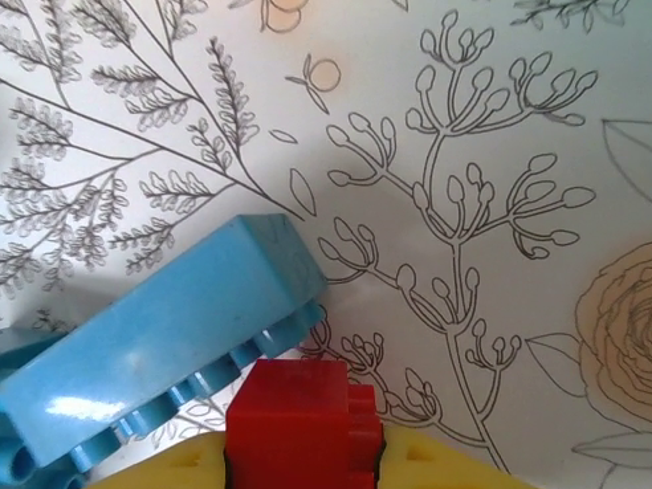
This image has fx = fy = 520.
- Is the blue brick @ (158, 369) nearer than 1.6 inches to the camera or not?
- No.
- How far is the spot at (557, 25) to the spot at (268, 378)? Roughly is fine.
- 3 inches.
- depth from camera for the small glossy red brick @ (296, 428)
Roughly is fine.
- 3 inches.
- How much distance separates the camera from the spot at (261, 325)? Roughly is fine.
- 3 inches.
- From the camera's point of view, is the spot at (294, 426) or the spot at (232, 366) farther away?
- The spot at (232, 366).
- Is the spot at (268, 378) less than 6.2 inches out from the lens?
- Yes.
- Camera distance of the spot at (557, 25)? Roughly is fine.
- 4 inches.
- Is the spot at (415, 247) less than 7 inches away from where the picture was taken?
- Yes.
